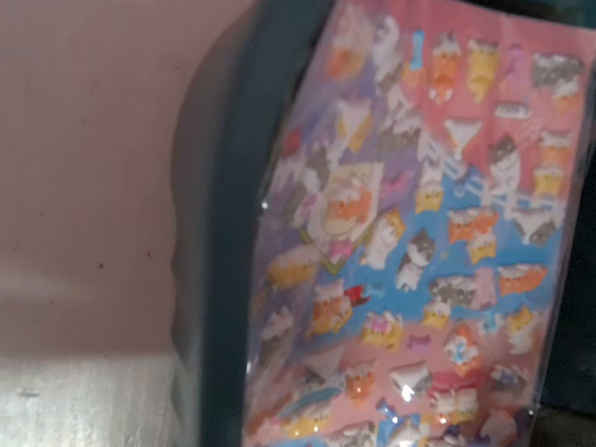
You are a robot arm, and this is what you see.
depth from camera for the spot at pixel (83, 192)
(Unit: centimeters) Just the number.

10.2

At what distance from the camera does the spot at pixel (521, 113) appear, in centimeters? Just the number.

12.0

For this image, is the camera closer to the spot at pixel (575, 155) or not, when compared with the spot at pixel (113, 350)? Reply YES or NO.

NO

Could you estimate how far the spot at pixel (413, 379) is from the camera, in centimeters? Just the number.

12.8

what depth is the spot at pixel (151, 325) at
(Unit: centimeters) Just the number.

11.6

